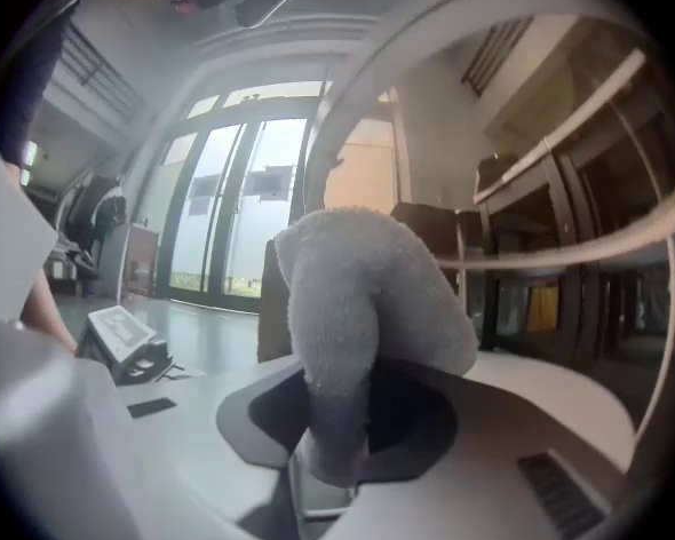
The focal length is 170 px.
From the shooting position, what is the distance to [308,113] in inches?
71.74

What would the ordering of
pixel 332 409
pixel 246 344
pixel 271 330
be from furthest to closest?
pixel 246 344 → pixel 271 330 → pixel 332 409

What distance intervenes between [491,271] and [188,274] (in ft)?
8.156

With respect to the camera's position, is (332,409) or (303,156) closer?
(332,409)

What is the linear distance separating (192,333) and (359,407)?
1.209 meters

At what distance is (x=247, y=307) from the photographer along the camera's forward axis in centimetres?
159.6

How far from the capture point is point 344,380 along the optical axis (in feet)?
0.232

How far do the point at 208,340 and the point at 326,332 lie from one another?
1.080 m

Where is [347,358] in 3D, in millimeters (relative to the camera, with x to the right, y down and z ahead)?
(4, 39, 71)

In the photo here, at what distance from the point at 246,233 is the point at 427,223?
1652 mm

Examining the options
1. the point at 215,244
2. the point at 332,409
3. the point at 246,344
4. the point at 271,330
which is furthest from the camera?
the point at 215,244

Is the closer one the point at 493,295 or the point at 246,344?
the point at 493,295

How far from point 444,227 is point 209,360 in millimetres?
1145

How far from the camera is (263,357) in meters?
0.535

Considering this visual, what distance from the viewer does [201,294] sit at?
5.120 ft

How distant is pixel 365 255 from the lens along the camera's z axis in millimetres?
74

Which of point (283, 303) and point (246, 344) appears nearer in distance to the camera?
point (283, 303)

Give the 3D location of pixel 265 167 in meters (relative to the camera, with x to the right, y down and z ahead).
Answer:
(-0.812, -1.163, 1.718)

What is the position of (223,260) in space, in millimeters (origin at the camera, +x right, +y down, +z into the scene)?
(-1177, -100, 1605)

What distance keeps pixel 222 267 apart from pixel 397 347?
194.6cm

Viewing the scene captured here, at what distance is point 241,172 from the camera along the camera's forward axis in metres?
1.697

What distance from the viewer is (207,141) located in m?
1.743

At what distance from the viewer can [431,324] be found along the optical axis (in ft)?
0.250
